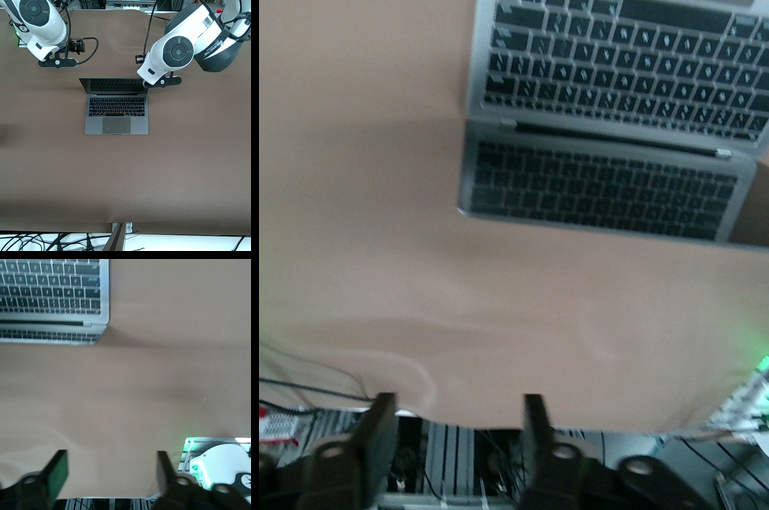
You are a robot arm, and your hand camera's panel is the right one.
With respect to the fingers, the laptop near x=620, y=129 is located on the right.
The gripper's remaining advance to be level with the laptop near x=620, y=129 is 24.5 cm.
